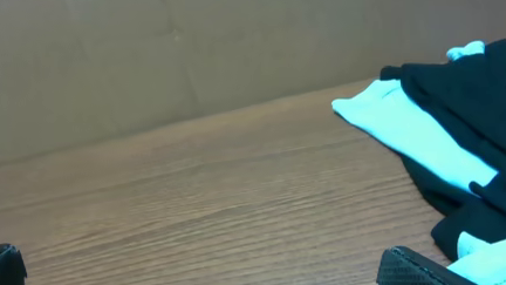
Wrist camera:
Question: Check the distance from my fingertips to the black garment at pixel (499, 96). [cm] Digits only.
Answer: 44.9

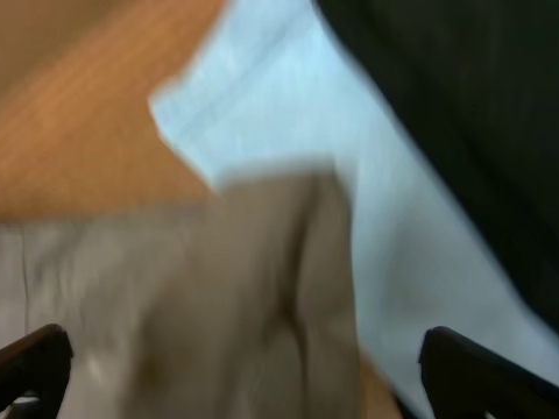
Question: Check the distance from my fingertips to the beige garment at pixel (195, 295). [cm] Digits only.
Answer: 8.8

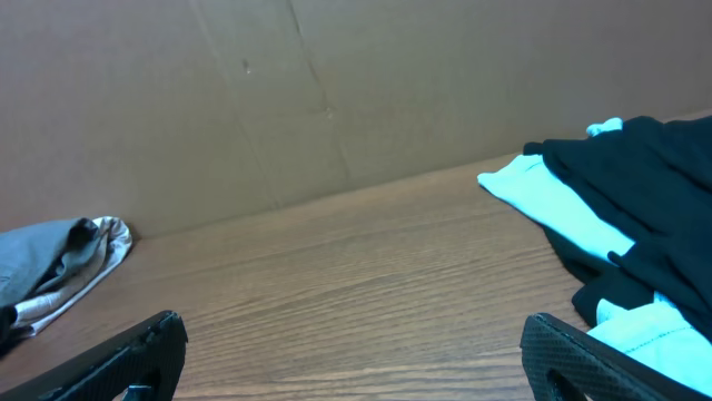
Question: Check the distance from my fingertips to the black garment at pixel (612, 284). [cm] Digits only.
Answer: 26.6

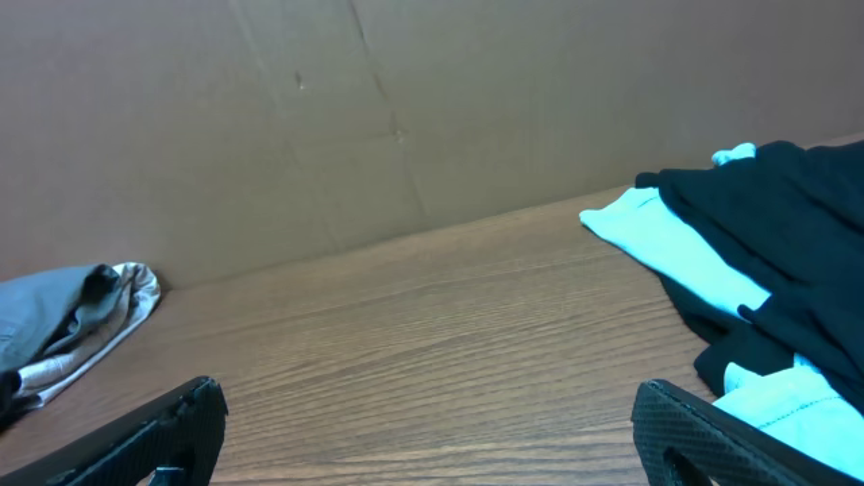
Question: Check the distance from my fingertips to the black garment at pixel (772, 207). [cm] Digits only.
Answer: 44.9

